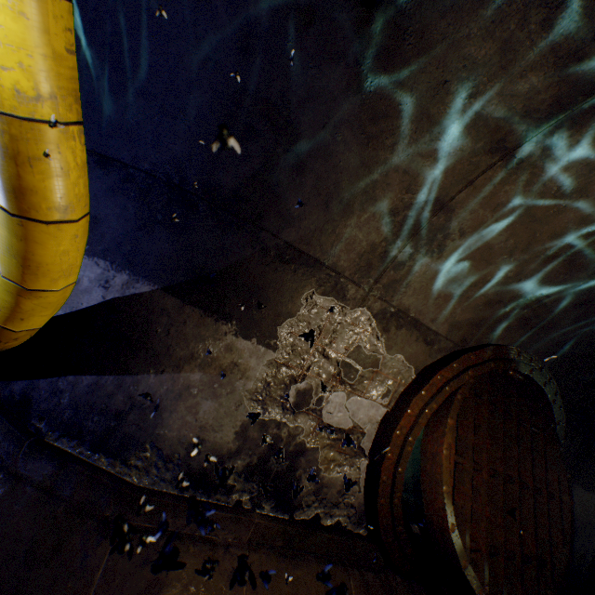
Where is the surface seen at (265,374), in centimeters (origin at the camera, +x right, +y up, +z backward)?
(-31, -75, -289)

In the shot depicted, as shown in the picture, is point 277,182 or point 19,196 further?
point 277,182

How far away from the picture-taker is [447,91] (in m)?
2.05

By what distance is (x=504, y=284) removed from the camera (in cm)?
320

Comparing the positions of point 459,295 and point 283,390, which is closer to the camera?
point 283,390

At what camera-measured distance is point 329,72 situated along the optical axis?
2.09 m

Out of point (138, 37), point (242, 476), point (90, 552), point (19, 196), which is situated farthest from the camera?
point (242, 476)

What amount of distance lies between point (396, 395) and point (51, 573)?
3.26 metres

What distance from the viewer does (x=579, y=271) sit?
3027 mm

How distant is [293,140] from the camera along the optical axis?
239cm

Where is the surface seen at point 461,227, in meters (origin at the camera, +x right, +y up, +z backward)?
(1.54, 0.66, -2.79)

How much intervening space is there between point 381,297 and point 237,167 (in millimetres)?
1871

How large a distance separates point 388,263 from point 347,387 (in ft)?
4.53

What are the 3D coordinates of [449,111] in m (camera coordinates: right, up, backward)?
(1.09, 1.34, -2.13)

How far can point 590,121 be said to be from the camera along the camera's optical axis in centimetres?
200

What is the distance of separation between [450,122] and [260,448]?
10.7ft

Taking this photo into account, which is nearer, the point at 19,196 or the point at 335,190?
the point at 19,196

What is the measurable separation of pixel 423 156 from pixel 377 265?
1.02 metres

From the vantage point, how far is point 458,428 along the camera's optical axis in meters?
3.40

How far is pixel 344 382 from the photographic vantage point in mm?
3193

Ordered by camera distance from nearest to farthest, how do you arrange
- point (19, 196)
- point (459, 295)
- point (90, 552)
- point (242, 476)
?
point (19, 196) → point (90, 552) → point (242, 476) → point (459, 295)

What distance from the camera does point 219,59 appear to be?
2.22 metres

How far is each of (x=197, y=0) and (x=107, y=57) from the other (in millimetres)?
1177
